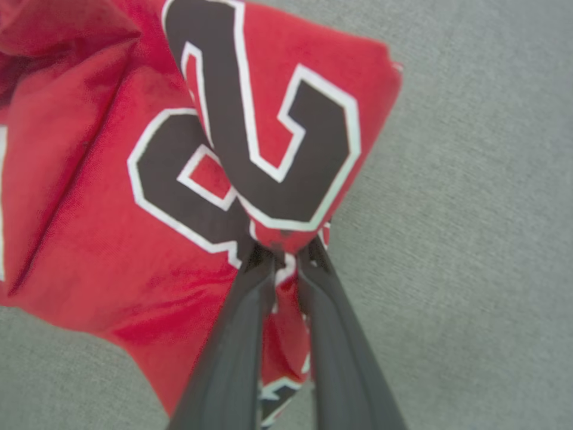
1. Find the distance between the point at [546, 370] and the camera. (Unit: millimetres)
161
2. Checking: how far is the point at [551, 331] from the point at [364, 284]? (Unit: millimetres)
116
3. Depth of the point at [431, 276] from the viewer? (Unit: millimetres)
156
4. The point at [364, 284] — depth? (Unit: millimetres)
151
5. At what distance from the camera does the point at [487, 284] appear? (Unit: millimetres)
159
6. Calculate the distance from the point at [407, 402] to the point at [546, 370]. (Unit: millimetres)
86
